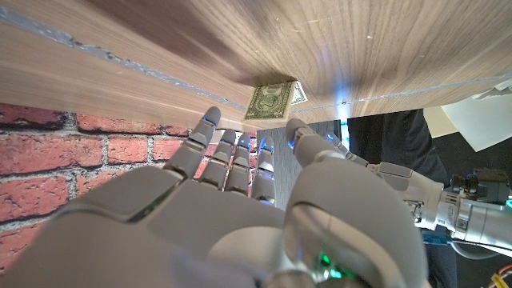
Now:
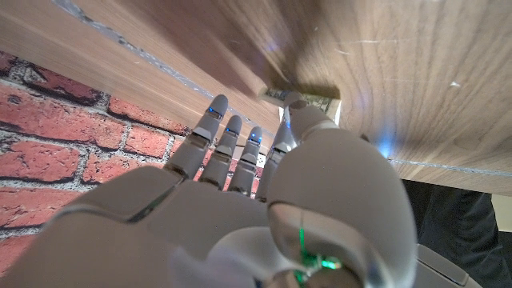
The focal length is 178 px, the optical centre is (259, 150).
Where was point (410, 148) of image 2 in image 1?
[356, 88]
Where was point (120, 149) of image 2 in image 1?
[104, 163]
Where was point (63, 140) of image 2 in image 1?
[45, 170]
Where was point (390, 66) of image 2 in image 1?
[329, 33]
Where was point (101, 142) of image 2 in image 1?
[83, 162]
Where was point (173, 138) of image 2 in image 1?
[151, 139]
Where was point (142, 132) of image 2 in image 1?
[121, 141]
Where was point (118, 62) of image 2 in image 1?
[98, 75]
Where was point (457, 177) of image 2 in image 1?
[393, 102]
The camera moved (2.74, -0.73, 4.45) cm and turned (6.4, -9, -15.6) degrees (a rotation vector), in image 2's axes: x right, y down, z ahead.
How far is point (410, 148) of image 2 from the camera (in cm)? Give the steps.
Same point in image 1: (356, 88)
Lens distortion: small, but non-square pixels can throw off triangulation
Depth ~ 23.5 cm
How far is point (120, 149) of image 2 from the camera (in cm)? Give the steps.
Same point in image 1: (104, 163)
Lens distortion: small
Without the rotation = (104, 163) rotated by (-6.4, 9, 15.6) degrees = (147, 146)
Shift in x = 147 - 120 = 27 px
Pixels from centre = 147 - 259 = -112 px
Depth = (focal length * move right - pixels from centre * move ahead) / shift = (178 * 2.74 - (-112) * 4.45) / 27 = (487.72 - (-498.4)) / 27 = 986.12 / 27 = 36.5 cm
